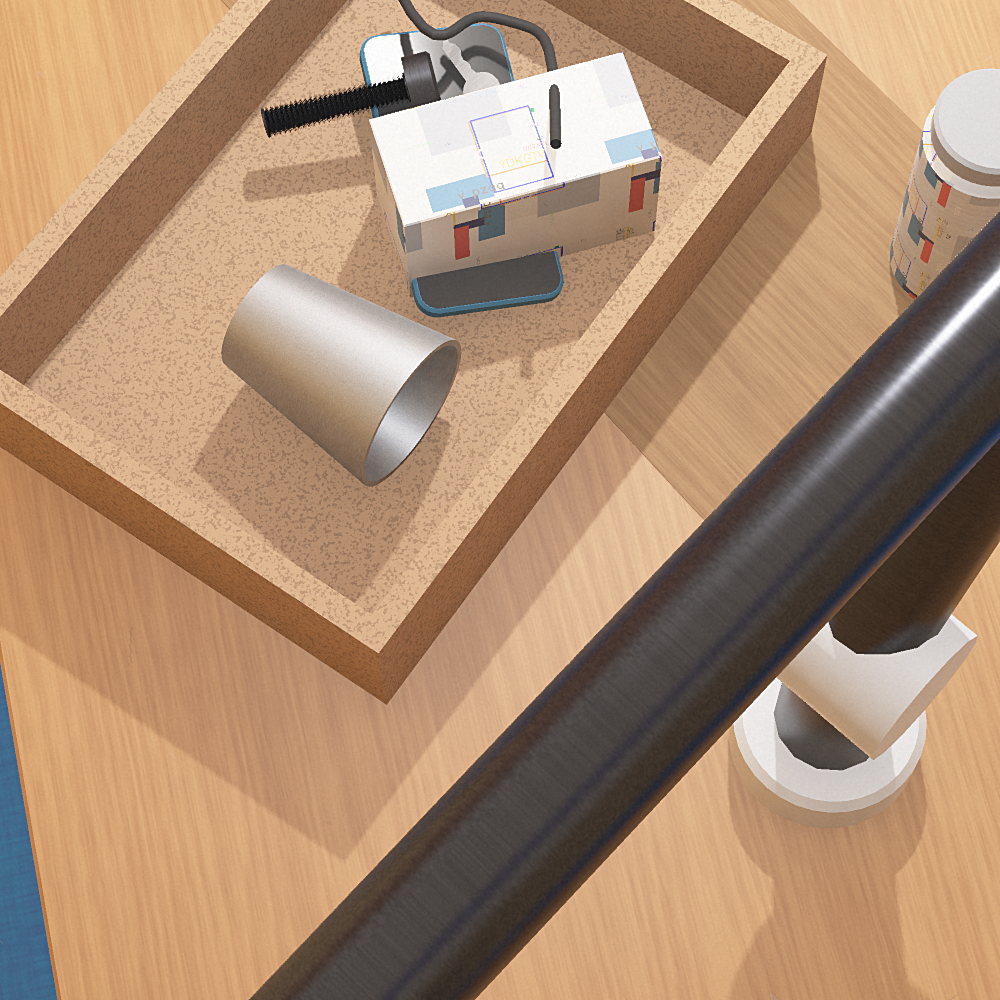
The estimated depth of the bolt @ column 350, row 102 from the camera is 1.29m.
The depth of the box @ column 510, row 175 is 1.24m.
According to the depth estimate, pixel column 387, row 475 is 1.25m from the camera.
